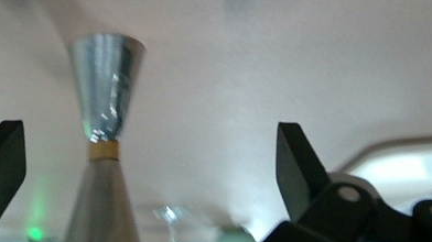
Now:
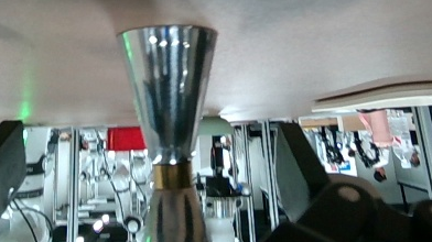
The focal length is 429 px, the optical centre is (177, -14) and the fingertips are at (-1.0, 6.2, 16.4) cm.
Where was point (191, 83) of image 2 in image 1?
[116, 87]
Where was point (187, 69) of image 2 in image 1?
[115, 75]
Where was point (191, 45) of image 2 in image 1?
[116, 52]
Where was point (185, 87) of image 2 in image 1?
[113, 90]
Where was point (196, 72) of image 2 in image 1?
[123, 76]
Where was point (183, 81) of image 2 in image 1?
[111, 83]
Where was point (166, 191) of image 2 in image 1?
[91, 165]
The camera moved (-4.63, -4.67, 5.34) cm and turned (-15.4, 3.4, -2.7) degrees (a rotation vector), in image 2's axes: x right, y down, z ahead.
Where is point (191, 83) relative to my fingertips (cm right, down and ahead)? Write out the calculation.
Same point in image 1: (116, 87)
Lens distortion: small
Corrected for the turn = (116, 87) rotated by (15.4, -3.4, 2.7) degrees = (90, -33)
Parallax in y = -33 - 83 = -116 px
Pixels from centre = -33 - (-14) = -19 px
Depth = (focal length * move down - pixels from centre * move ahead) / parallax = (429 * (-4.67) - (-19) * 5.34) / (-116) = (-2003.43 - (-101.46)) / (-116) = -1901.97 / (-116) = 16.4 cm
Right of the camera = (x - centre x) * depth / focal length = (191 - 177) * 16.4 / 429 = 0.5 cm
Down from the camera = (y - centre y) * depth / focal length = (83 - (-14)) * 16.4 / 429 = 3.7 cm
Offset = (right, down, depth) - fingertips = (0.5, 3.7, 16.4) - (-1.0, 6.2, 16.4) = (1.5, -2.5, 0.0) cm
Between the fingers? no
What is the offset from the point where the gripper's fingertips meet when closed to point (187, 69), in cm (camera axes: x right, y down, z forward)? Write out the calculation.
Same point in image 1: (115, 75)
Lens distortion: small
Corrected for the turn = (115, 75) rotated by (15.4, -3.4, 2.7) degrees = (89, -45)
Parallax in y = -45 - 69 = -114 px
Pixels from centre = -45 - (-14) = -31 px
Depth = (focal length * move down - pixels from centre * move ahead) / parallax = (429 * (-4.67) - (-31) * 5.34) / (-114) = (-2003.43 - (-165.54)) / (-114) = -1837.89 / (-114) = 16.1 cm
Right of the camera = (x - centre x) * depth / focal length = (187 - 177) * 16.1 / 429 = 0.4 cm
Down from the camera = (y - centre y) * depth / focal length = (69 - (-14)) * 16.1 / 429 = 3.1 cm
Offset = (right, down, depth) - fingertips = (0.4, 3.1, 16.1) - (-1.0, 6.2, 16.4) = (1.4, -3.1, -0.3) cm
Between the fingers? no
